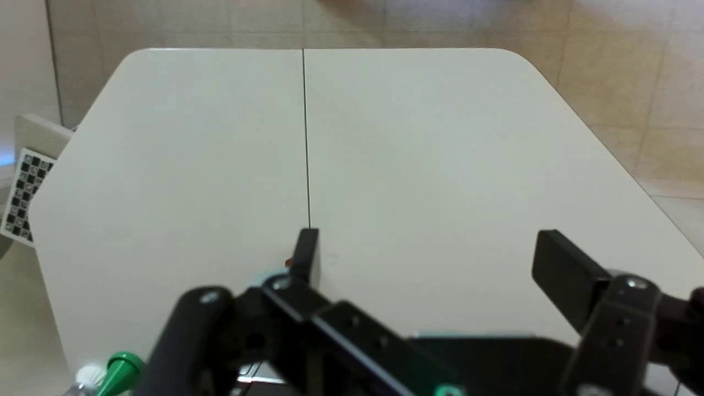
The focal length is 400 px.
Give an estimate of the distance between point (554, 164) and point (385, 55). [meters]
0.214 m
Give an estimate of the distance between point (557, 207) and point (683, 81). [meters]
0.827 m
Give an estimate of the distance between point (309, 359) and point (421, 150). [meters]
0.383 m
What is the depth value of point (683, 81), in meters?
0.971 m
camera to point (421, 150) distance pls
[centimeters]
45.8 cm
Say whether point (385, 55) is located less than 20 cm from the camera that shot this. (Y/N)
N
